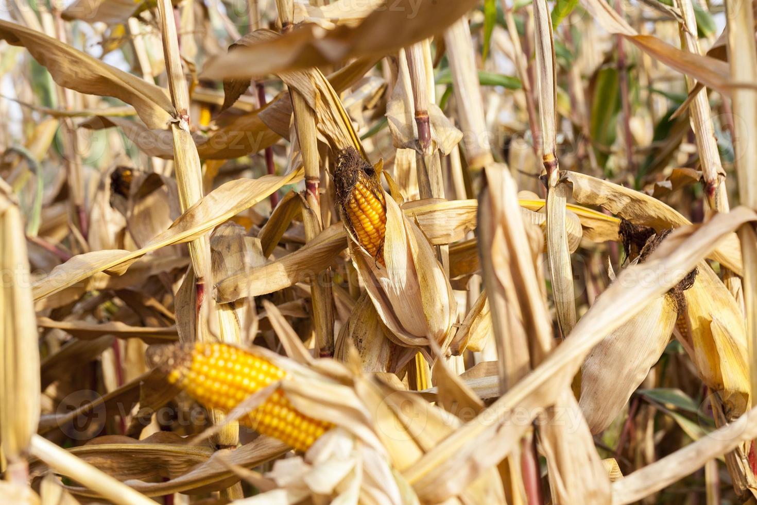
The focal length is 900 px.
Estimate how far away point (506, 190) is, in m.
0.656
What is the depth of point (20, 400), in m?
0.640
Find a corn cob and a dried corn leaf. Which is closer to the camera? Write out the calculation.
Corn cob: at (236, 385), depth ≈ 67.3 cm
Dried corn leaf: at (173, 235), depth ≈ 90.1 cm
Compare the depths: 67.3 < 90.1
Closer: corn cob
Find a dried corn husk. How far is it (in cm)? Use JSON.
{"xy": [631, 341], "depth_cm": 87.6}
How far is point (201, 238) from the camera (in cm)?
91.9
